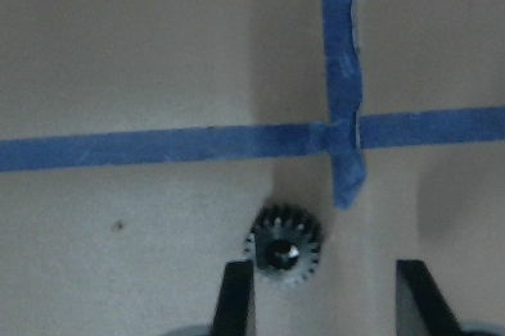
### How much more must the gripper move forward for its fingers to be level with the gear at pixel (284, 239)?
0.6 in.

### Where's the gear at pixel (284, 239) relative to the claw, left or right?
Left.

